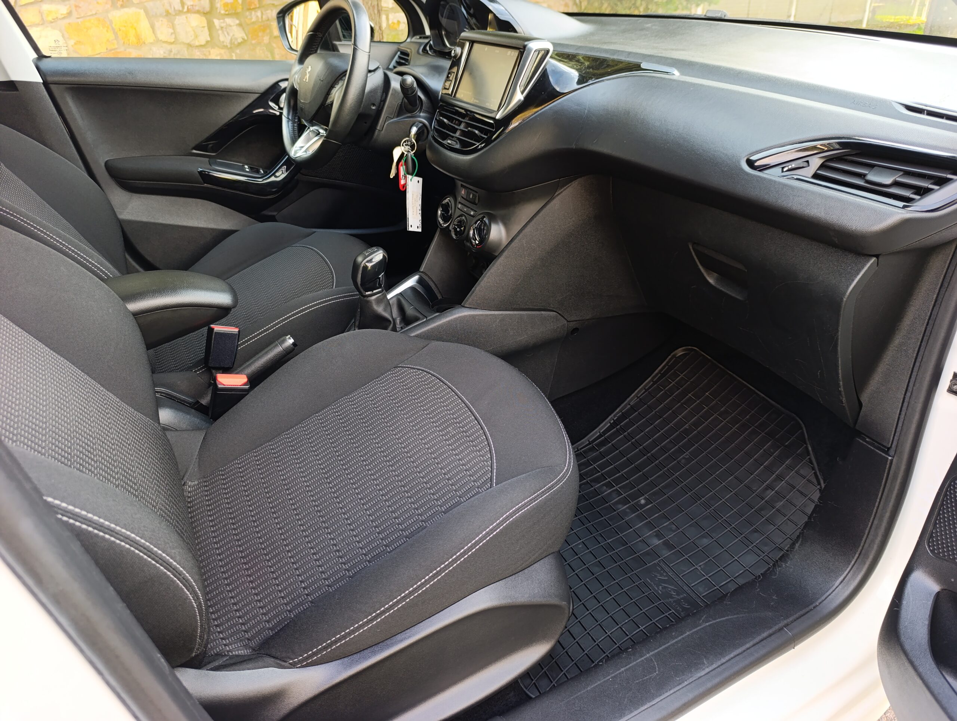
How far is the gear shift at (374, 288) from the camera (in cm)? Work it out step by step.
Edge pixels: (368, 248), (376, 328)
Actual size ≈ 14.3 cm
Size in pixels = sqrt((376 - 368)^2 + (328 - 248)^2) = 80 px
Focal length ≈ 640 px
Distance from the camera = focal length * actual size / size in pixels = 640 * 14.3 / 80 = 114.4 cm
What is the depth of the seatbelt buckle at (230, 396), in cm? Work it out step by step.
Edge pixels: (216, 373), (216, 419)
Actual size ≈ 6.9 cm
Size in pixels = 419 - 373 = 46 px
Distance from the camera = focal length * actual size / size in pixels = 640 * 6.9 / 46 = 96.0 cm
